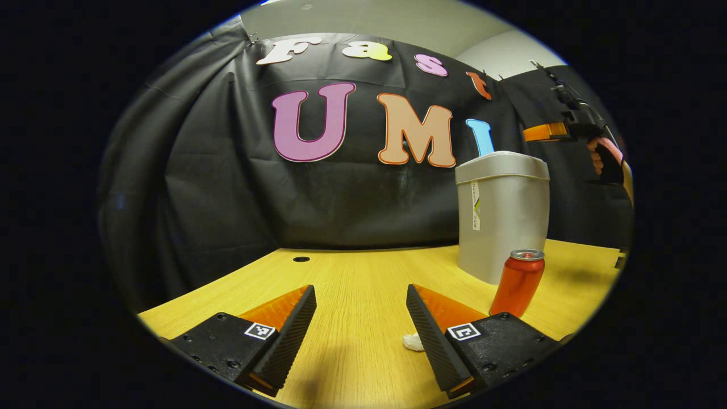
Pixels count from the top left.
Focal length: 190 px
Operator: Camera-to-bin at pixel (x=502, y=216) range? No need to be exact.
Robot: Roughly 267 millimetres from the viewpoint.
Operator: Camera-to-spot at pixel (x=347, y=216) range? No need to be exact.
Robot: Roughly 587 millimetres from the viewpoint.
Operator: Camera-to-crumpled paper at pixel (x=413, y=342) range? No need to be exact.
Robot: Roughly 147 millimetres from the viewpoint.
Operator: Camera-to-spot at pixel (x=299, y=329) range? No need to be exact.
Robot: Roughly 88 millimetres from the viewpoint.
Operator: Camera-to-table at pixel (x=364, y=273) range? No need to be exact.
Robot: Roughly 411 millimetres from the viewpoint.
